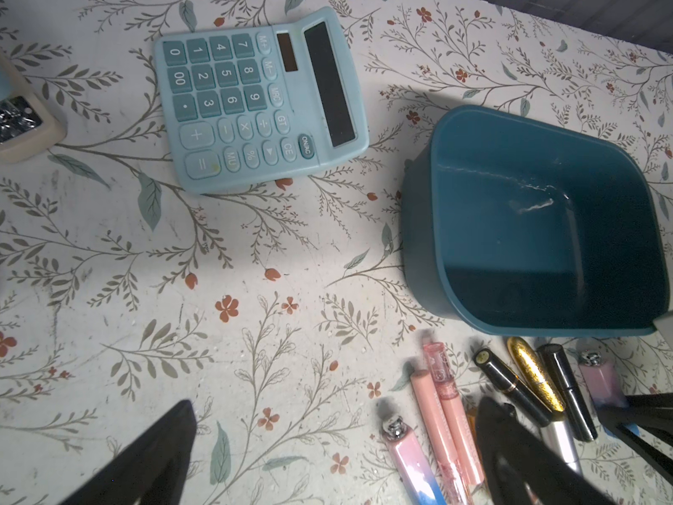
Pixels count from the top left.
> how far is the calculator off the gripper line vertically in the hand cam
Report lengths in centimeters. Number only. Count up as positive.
9.3
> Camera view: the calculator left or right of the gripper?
left
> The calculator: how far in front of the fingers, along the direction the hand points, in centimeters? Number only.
18.5
